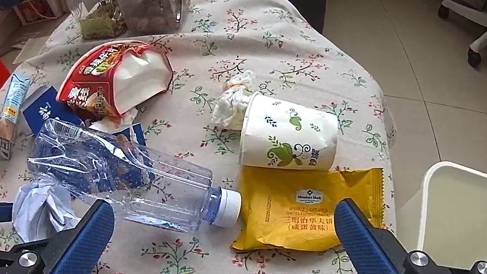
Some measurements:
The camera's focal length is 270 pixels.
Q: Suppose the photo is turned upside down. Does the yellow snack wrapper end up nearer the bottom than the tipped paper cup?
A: no
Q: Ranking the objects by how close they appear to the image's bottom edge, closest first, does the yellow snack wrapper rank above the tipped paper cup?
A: yes
